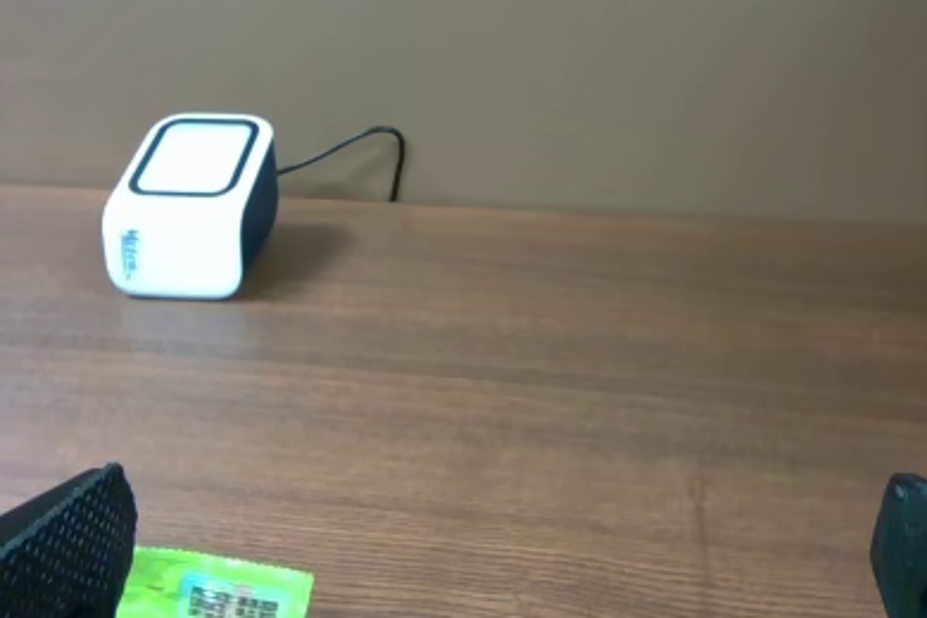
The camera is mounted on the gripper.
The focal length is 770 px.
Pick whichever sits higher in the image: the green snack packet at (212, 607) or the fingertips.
the fingertips
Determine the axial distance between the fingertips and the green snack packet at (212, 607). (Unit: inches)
about 4.5 in
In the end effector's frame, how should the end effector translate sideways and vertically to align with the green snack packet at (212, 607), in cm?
left 10.2 cm, then down 16.0 cm
